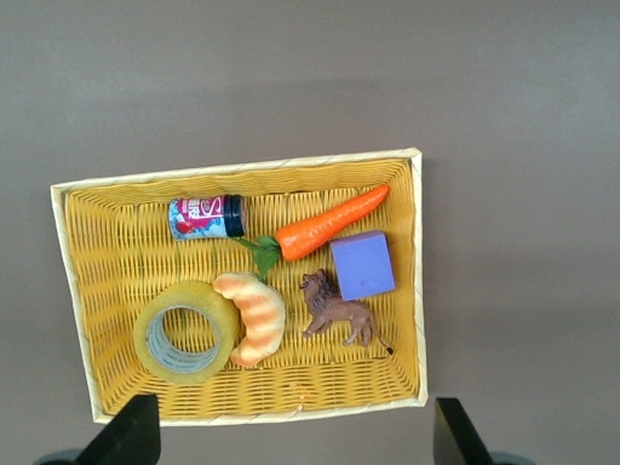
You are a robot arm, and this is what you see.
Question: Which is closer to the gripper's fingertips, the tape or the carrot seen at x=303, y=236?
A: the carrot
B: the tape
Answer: A

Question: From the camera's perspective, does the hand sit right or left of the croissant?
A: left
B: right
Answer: B

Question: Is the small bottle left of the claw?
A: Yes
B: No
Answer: A

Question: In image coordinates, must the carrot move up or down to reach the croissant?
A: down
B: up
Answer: A

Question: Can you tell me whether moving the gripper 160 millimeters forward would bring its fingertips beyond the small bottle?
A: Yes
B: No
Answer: B

